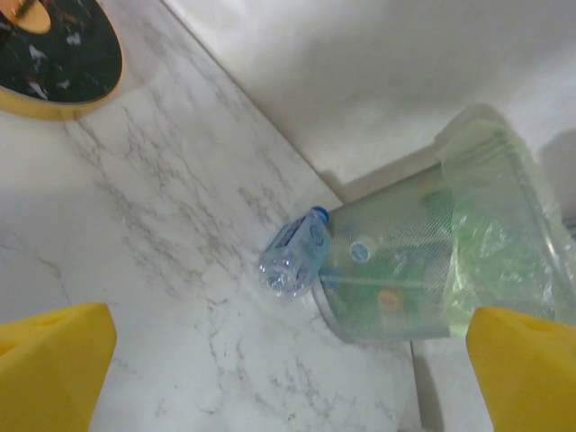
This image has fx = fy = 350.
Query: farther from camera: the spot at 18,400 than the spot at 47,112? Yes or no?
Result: no
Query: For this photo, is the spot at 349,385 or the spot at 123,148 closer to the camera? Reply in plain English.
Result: The spot at 123,148 sits closer.
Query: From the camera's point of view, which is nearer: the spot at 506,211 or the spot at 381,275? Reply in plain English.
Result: Going with the spot at 506,211.
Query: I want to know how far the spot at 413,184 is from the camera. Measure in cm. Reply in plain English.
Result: Looks like 46.1 cm.
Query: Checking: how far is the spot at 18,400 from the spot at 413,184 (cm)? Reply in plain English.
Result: My estimate is 45.8 cm.
